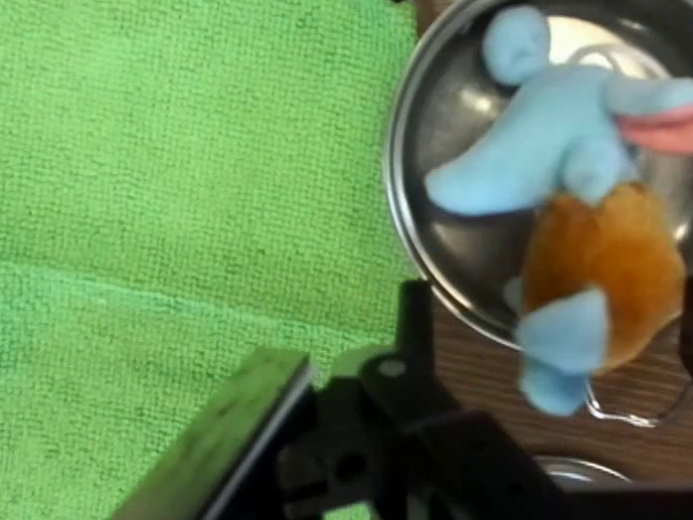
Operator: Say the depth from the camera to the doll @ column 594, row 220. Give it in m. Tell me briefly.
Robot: Estimated at 0.165 metres.
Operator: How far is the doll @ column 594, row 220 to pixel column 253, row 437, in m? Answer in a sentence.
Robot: They're about 0.098 metres apart.
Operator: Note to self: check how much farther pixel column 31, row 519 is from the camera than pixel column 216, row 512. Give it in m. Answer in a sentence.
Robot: The gap is 0.166 metres.
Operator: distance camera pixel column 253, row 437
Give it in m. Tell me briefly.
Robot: About 0.108 metres.
